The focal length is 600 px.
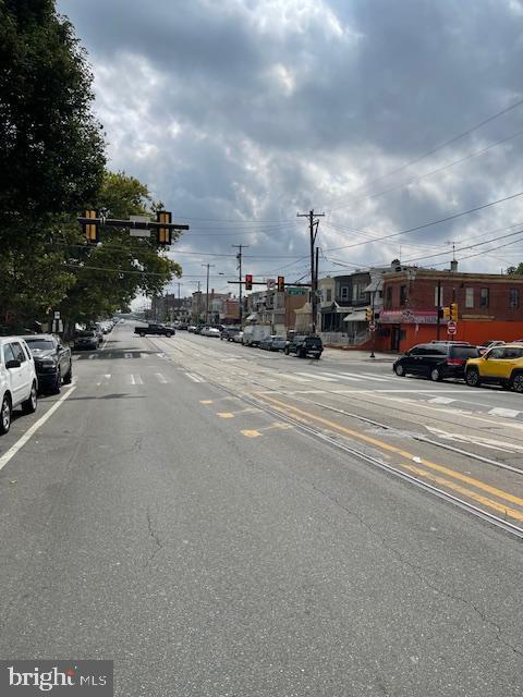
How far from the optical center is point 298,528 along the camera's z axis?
17.5 ft

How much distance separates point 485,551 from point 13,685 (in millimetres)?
3557

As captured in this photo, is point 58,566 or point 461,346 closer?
point 58,566

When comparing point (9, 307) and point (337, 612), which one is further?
point (9, 307)

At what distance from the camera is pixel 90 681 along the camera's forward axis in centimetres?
302

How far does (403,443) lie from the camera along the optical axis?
9.48 meters

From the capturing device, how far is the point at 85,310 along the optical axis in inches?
1978

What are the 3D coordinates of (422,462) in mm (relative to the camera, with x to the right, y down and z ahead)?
(2181, 1545, 8102)

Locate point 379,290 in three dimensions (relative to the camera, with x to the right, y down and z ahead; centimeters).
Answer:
(1146, -565, 5788)

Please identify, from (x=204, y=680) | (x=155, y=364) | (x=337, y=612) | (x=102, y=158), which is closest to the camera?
(x=204, y=680)

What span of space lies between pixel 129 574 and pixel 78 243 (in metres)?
34.8

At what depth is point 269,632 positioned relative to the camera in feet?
11.5

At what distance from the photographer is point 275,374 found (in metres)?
26.0

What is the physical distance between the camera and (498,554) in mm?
4758

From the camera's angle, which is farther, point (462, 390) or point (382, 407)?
point (462, 390)

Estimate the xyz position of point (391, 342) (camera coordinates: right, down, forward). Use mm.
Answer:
(11382, -524, 52188)

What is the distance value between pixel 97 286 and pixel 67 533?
142ft

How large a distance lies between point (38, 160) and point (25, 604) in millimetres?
9815

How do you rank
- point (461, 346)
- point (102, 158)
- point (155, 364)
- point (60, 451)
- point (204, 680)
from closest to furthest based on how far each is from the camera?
point (204, 680), point (60, 451), point (102, 158), point (461, 346), point (155, 364)

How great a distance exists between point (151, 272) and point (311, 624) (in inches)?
1900

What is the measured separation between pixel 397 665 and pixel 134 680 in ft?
4.49

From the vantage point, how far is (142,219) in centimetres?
2150

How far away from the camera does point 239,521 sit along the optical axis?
5.54m
